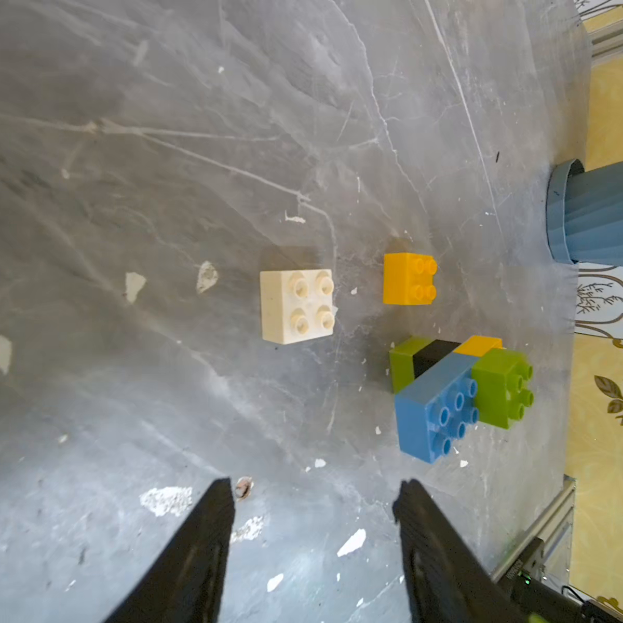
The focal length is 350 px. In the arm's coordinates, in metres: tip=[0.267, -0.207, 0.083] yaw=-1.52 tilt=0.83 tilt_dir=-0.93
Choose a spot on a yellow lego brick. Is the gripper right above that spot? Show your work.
Yellow lego brick: at (409, 269)
Spot straight below the gripper: (193, 422)
Gap right in the picture ~ 0.134 m
Gap up in the picture ~ 0.065 m
Picture right, in the arm's axes = (cos(yaw), sin(yaw)) = (cos(-1.52), sin(-1.52)) = (0.051, -0.999)
Picture up, in the arm's axes = (-sin(yaw), cos(yaw)) = (0.999, 0.051)
Move = gap right * picture right + gap up * picture up = 0.134 * (0.051, -0.999) + 0.065 * (0.999, 0.051) = (0.072, -0.131) m
Goal = tip + move = (0.267, -0.207) + (0.072, -0.131) = (0.339, -0.338) m
Length of the move = sqrt(0.072**2 + (-0.131)**2) = 0.149 m
Lined up (within 0.02 m)? 0.149 >= 0.02, so no
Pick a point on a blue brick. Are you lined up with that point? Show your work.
Blue brick: at (434, 405)
Spot straight below the gripper: (193, 422)
Gap right in the picture ~ 0.101 m
Gap up in the picture ~ -0.001 m
Picture right, in the arm's axes = (cos(yaw), sin(yaw)) = (cos(-1.52), sin(-1.52)) = (0.051, -0.999)
Picture up, in the arm's axes = (-sin(yaw), cos(yaw)) = (0.999, 0.051)
Move = gap right * picture right + gap up * picture up = 0.101 * (0.051, -0.999) + (-0.001) * (0.999, 0.051) = (0.004, -0.101) m
Goal = tip + move = (0.267, -0.207) + (0.004, -0.101) = (0.271, -0.308) m
Length of the move = sqrt(0.004**2 + (-0.101)**2) = 0.101 m
Lined up (within 0.02 m)? 0.101 >= 0.02, so no
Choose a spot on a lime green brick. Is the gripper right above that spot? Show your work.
Lime green brick: at (503, 370)
Spot straight below the gripper: (193, 422)
Gap right in the picture ~ 0.141 m
Gap up in the picture ~ 0.012 m
Picture right, in the arm's axes = (cos(yaw), sin(yaw)) = (cos(-1.52), sin(-1.52)) = (0.051, -0.999)
Picture up, in the arm's axes = (-sin(yaw), cos(yaw)) = (0.999, 0.051)
Move = gap right * picture right + gap up * picture up = 0.141 * (0.051, -0.999) + 0.012 * (0.999, 0.051) = (0.019, -0.140) m
Goal = tip + move = (0.267, -0.207) + (0.019, -0.140) = (0.286, -0.347) m
Length of the move = sqrt(0.019**2 + (-0.140)**2) = 0.141 m
Lined up (within 0.02 m)? 0.141 >= 0.02, so no
